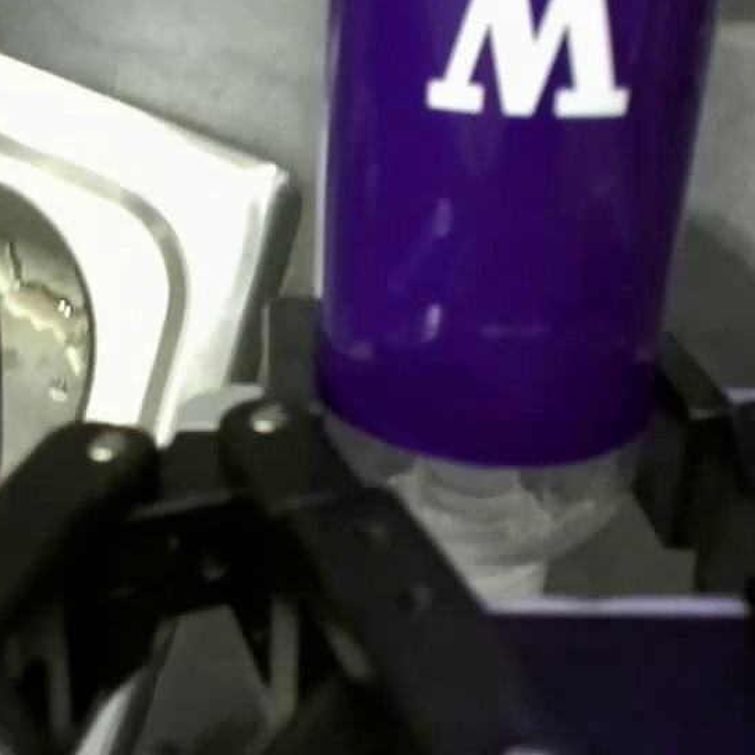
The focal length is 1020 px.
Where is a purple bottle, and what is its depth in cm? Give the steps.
Location: (521, 211)
Endpoints: (324, 165), (689, 177)
Apparent size = √((689 - 324)² + (177 - 165)²) = 365 px
Real size ≈ 4.7 cm
Distance from the camera = focal length × real size / apparent size = 1020 × 4.7 / 365 = 13.1 cm
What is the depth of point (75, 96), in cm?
28.3
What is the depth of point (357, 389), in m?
0.141
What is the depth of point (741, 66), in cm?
24.0
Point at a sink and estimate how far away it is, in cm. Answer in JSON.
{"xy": [213, 227], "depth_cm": 27.4}
